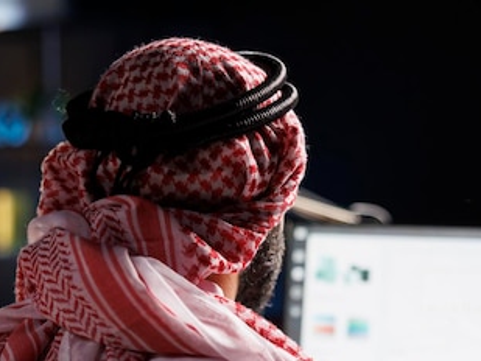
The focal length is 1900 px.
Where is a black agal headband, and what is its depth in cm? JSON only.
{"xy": [175, 126], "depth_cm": 158.6}
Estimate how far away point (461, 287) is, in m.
2.299
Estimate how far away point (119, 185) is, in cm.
162.4
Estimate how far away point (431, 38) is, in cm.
270.8
